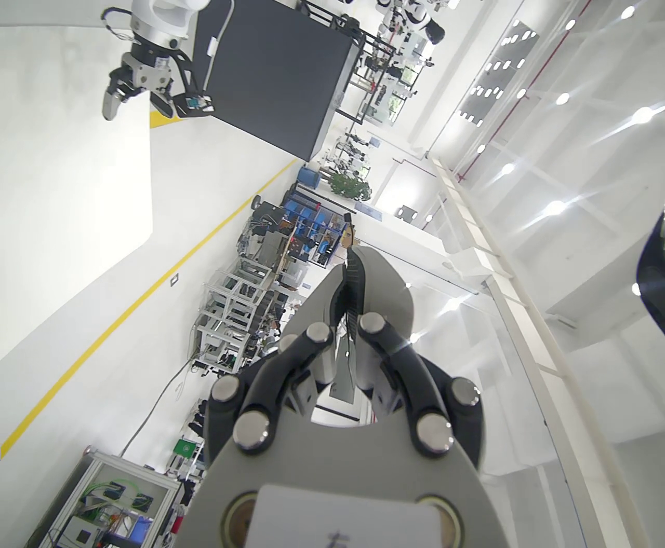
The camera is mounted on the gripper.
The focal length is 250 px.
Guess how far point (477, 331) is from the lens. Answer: Around 4814 mm.
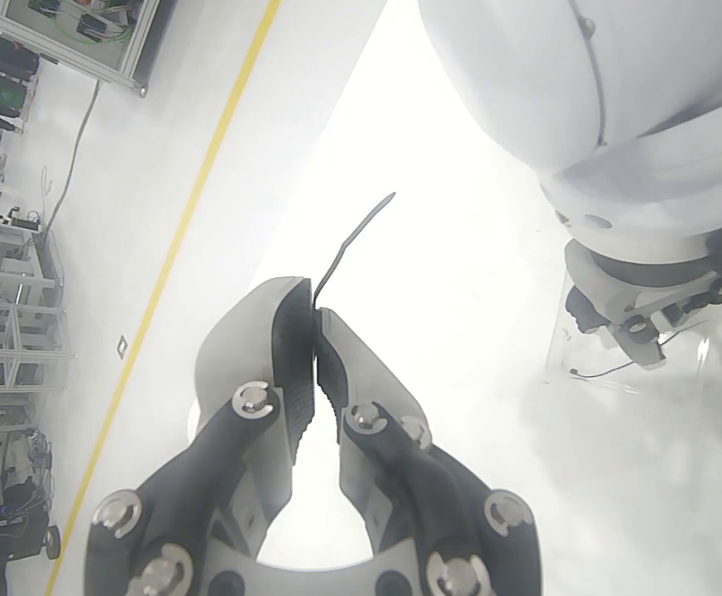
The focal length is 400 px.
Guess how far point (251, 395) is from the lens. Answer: Around 91 mm.
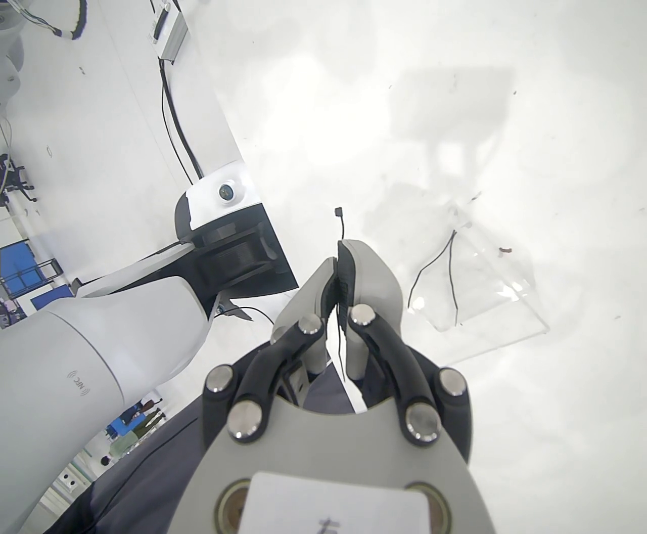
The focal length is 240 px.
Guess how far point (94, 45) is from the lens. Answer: Around 1255 mm.
